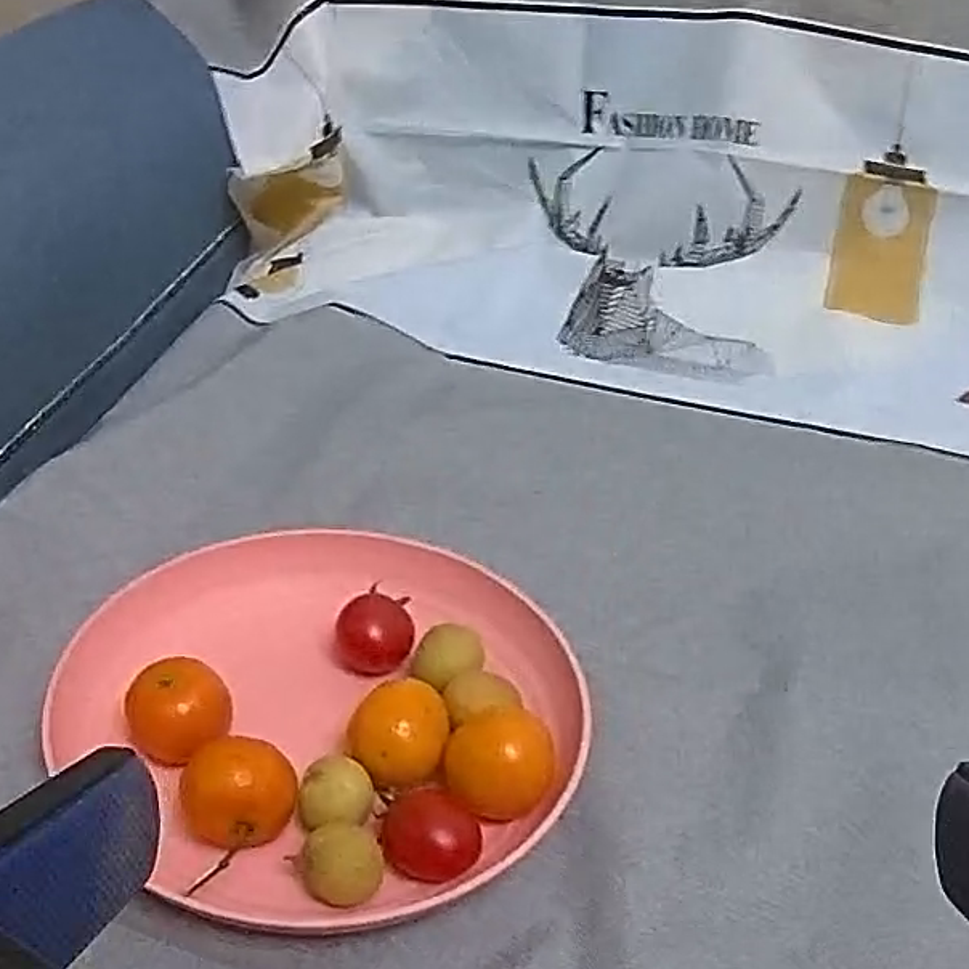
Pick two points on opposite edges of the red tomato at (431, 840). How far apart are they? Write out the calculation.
Real size ≈ 3.4 cm
Opposite edges: (390, 801), (465, 872)
Apparent size = √((465 - 390)² + (872 - 801)²) = 103 px
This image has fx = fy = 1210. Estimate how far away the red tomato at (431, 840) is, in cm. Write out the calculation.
Depth = focal length · real size / apparent size = 1210 · 3.4 / 103 = 39.9 cm
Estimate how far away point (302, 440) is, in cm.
59.0
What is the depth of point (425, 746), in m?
0.40
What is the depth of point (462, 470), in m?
0.59
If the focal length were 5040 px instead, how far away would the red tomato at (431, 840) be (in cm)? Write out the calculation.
Depth = focal length · real size / apparent size = 5040 · 3.4 / 103 = 166.4 cm
